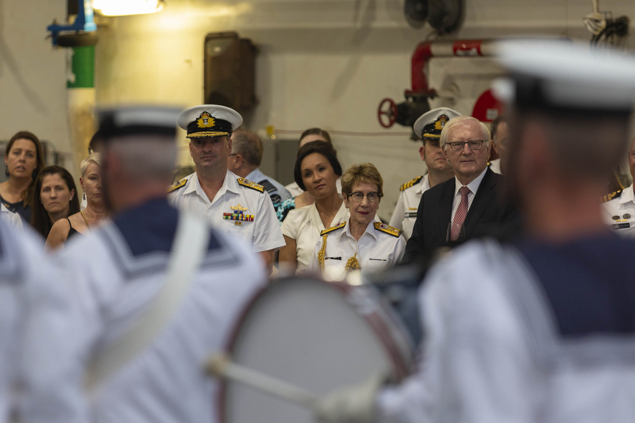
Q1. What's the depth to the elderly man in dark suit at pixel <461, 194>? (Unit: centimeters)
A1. 457.7 centimeters

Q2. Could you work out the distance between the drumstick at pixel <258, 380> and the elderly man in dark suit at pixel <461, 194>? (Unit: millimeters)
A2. 2023 millimeters

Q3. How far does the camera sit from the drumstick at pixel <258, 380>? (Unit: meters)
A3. 2.766 meters

